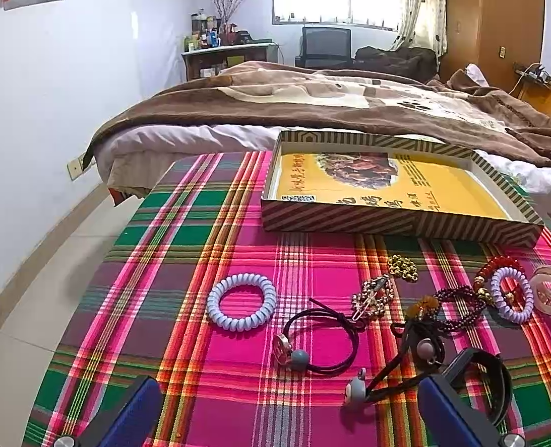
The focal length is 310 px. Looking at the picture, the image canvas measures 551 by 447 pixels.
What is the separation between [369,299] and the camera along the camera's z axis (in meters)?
0.23

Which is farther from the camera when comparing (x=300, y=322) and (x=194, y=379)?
(x=300, y=322)

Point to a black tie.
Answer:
[320, 344]

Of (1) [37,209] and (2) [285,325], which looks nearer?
(2) [285,325]

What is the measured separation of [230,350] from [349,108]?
0.93m

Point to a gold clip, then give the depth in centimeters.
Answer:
[372,295], 22.9 centimeters

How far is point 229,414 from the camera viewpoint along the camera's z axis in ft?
0.51

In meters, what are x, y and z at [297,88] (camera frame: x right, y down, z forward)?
(0.073, -0.506, 1.075)

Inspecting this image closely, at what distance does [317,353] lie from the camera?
190mm

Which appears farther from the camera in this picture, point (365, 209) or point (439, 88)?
point (439, 88)

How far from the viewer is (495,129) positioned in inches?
40.13

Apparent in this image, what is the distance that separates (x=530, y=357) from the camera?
0.17m

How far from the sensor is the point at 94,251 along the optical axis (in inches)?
45.90

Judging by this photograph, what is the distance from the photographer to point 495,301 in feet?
0.67

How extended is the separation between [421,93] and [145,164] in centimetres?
143.1

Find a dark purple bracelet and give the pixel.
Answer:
[458,306]

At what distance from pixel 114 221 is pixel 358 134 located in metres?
1.25

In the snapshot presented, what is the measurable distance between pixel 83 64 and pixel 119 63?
1.076 ft

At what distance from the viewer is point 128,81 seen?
1.68 m

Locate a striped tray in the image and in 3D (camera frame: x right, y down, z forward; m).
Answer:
[396,225], at (0.117, -0.001, 0.286)

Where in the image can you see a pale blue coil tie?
(240, 301)

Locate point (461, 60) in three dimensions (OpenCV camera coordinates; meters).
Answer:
(1.392, -1.375, 1.875)
